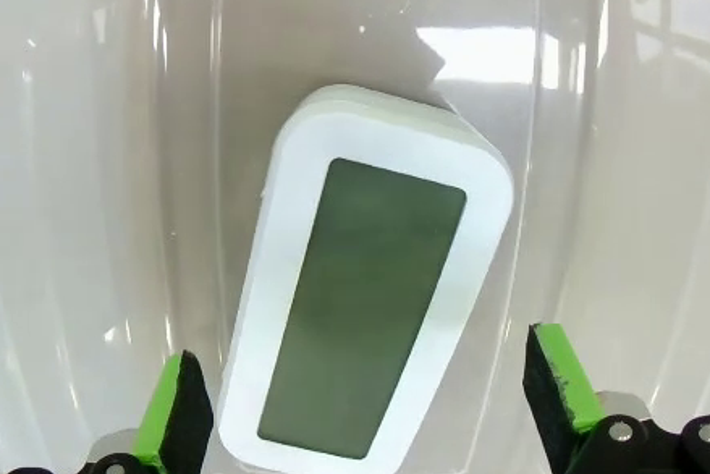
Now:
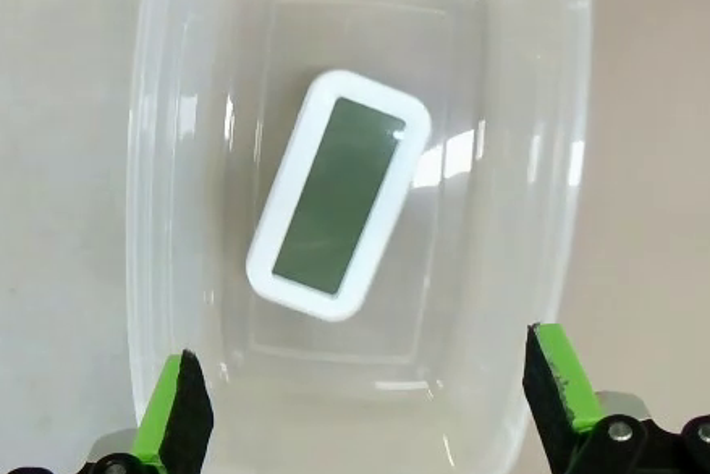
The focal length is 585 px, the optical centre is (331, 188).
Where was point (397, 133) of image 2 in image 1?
[451, 212]
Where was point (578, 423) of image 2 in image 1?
on the gripper
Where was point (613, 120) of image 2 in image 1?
out of view
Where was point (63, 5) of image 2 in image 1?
out of view
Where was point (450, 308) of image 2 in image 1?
[520, 410]
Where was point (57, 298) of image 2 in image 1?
out of view
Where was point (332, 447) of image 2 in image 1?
out of view
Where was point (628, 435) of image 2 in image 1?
on the gripper
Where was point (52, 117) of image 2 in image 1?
out of view
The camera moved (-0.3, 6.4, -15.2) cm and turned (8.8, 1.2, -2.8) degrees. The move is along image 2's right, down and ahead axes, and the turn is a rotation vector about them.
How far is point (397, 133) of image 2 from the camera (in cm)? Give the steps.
Match in image 1: (451, 212)
Lens distortion: small
Corrected for the turn = (451, 212) rotated by (-8.8, -1.2, 2.8) degrees = (437, 309)
Shift in y = 309 - 133 = 176 px
Pixels from centre = 309 - 188 = 121 px
Depth = (focal length × move down - pixels from centre × move ahead) / shift = (585 × 6.4 - 121 × (-15.2)) / 176 = (3744 - (-1839.2)) / 176 = 5583.2 / 176 = 31.7 cm
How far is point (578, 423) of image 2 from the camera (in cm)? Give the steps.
Match in image 1: it moves with the camera, so can't triangulate
Depth by eye ≈ 10.5 cm
